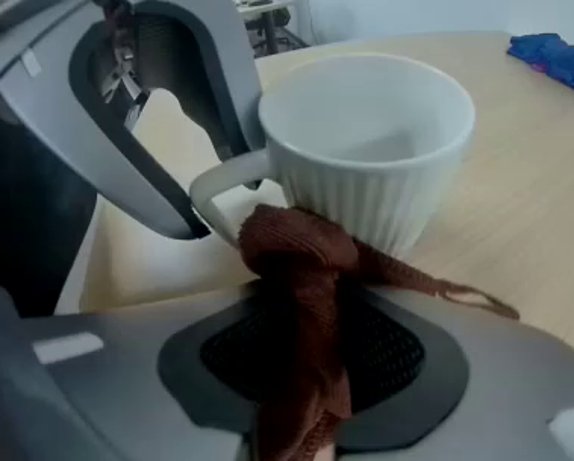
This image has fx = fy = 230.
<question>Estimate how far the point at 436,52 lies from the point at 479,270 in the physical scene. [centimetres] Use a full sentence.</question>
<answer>The 3D distance between the point at 479,270 and the point at 436,52 comes to 43.8 centimeters.</answer>
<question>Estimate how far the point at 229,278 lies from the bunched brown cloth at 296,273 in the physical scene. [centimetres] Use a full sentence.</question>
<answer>The 3D distance between the bunched brown cloth at 296,273 and the point at 229,278 comes to 7.4 centimeters.</answer>
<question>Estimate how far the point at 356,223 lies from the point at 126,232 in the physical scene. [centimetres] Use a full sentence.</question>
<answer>The 3D distance between the point at 126,232 and the point at 356,223 comes to 21.2 centimeters.</answer>
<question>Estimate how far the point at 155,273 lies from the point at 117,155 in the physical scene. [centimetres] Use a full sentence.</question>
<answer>The 3D distance between the point at 117,155 and the point at 155,273 comes to 12.7 centimeters.</answer>
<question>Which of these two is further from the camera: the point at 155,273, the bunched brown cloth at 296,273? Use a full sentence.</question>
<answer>Between the bunched brown cloth at 296,273 and the point at 155,273, the one that lies farther from the camera is the point at 155,273.</answer>
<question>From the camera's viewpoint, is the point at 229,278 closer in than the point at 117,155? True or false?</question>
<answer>False</answer>
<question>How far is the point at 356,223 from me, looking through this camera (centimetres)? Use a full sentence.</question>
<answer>Looking through the camera, the point at 356,223 is about 9.4 centimeters away.</answer>
